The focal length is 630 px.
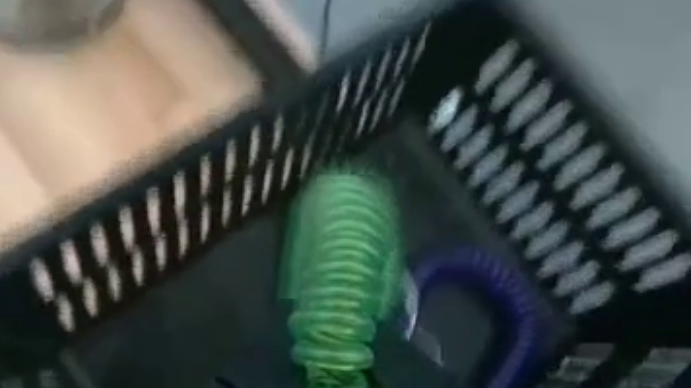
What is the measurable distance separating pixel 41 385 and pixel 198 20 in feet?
0.87

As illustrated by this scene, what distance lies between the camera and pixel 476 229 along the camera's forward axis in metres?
0.20

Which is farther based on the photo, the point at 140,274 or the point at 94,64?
the point at 94,64

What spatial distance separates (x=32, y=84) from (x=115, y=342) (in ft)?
0.69

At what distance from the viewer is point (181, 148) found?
13.1 centimetres

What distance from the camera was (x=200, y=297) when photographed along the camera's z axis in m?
0.17

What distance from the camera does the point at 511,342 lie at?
0.631 feet

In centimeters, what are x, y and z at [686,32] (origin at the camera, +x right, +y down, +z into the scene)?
(85.3, -40.9, 172.1)

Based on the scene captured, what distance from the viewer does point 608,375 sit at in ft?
0.58

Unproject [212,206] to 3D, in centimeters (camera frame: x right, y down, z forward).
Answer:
(-3.4, 0.3, 15.5)

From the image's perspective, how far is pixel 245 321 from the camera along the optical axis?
17.0cm

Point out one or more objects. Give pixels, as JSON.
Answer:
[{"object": "green coil band", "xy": [338, 272]}]

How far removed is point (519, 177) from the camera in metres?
0.19

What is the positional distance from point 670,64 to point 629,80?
140 millimetres

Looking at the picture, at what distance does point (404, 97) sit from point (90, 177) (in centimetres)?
18.6

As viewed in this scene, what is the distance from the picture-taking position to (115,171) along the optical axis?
0.31 meters

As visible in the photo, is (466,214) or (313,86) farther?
(466,214)

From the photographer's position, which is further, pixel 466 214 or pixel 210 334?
pixel 466 214
